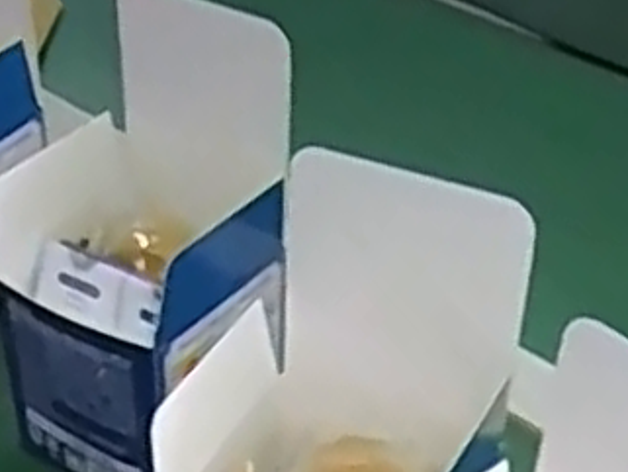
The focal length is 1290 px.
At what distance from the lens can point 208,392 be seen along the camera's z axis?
0.413 meters

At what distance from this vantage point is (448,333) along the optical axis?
1.318 feet

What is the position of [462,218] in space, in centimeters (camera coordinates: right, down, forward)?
(4.3, -0.5, 38.0)

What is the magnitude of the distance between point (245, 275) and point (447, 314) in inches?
4.58

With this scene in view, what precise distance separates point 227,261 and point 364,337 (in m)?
0.081

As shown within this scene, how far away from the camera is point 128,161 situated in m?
0.528

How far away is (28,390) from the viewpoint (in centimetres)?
52.0

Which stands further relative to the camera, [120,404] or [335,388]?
[120,404]

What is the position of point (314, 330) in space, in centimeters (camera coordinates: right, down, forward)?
(0.0, 3.1, 42.4)

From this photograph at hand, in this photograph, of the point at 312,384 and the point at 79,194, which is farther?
the point at 79,194

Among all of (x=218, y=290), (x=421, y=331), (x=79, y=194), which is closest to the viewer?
(x=421, y=331)

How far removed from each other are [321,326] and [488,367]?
0.185 feet

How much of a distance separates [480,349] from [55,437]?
0.669ft

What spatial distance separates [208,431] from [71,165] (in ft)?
0.507

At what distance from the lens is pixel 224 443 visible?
1.403 ft

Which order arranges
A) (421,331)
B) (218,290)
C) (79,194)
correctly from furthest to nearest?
(79,194) > (218,290) > (421,331)

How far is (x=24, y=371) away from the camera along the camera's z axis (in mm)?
516

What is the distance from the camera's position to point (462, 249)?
1.271 feet

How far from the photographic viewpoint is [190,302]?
471mm

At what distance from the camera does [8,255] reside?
510 mm

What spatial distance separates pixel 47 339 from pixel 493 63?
37.0 centimetres

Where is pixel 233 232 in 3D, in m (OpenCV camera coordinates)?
(-0.030, -0.001, 0.474)
